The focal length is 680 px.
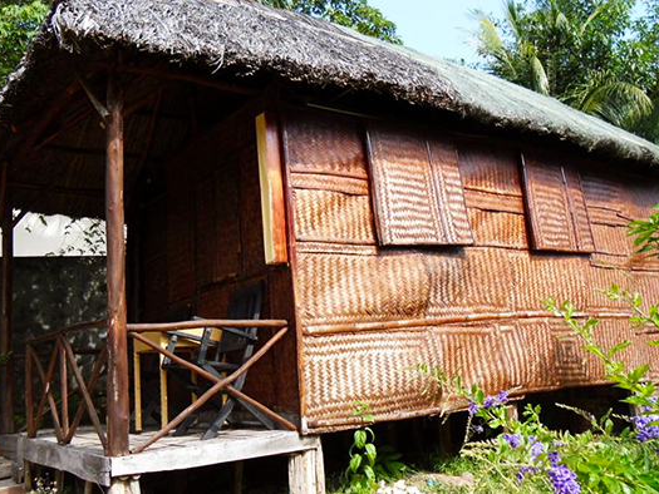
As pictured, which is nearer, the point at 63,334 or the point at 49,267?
the point at 63,334

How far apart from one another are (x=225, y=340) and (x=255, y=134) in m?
1.45

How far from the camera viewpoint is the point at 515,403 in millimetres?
5463

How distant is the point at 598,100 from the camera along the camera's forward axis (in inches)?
593

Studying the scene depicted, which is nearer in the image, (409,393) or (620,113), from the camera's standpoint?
(409,393)

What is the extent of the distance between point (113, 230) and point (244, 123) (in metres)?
1.60

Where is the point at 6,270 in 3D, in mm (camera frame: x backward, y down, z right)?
(-5946, 205, -2843)

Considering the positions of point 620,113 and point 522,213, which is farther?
point 620,113

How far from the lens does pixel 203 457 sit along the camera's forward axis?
3.69 metres

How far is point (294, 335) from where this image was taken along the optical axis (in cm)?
423

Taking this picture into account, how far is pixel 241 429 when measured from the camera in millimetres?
4578

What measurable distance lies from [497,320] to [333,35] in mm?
2521

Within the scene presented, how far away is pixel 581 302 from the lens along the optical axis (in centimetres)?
617

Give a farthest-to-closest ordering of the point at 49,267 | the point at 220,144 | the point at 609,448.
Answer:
the point at 49,267
the point at 220,144
the point at 609,448

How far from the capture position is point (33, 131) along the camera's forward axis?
5.03m

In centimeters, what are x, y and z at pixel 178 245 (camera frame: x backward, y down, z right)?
(-600, -2, -134)

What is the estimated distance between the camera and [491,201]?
18.6 ft

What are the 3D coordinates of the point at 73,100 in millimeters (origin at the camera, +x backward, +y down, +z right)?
(-4742, -1027, -1799)

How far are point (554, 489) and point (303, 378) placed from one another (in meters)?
2.29

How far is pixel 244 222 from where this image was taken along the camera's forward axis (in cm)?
492

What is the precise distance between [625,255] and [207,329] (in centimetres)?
463

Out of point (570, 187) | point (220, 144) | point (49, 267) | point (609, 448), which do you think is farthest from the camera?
point (49, 267)

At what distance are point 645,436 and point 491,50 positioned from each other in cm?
1452
